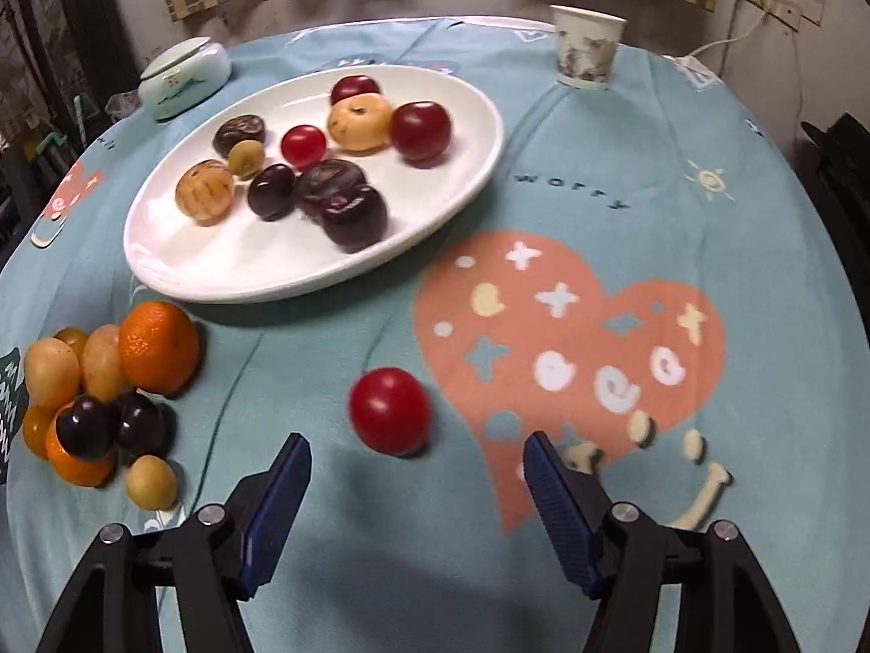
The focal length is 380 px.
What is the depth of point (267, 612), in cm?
11.2
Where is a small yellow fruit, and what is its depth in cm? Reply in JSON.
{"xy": [150, 479], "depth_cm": 12.2}
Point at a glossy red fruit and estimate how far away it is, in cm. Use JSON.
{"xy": [388, 405], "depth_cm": 12.5}
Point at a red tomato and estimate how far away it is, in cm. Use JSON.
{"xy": [303, 145], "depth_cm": 20.8}
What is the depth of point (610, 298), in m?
0.16
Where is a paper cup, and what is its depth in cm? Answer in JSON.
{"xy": [578, 48], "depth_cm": 24.0}
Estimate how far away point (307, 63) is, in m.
0.35
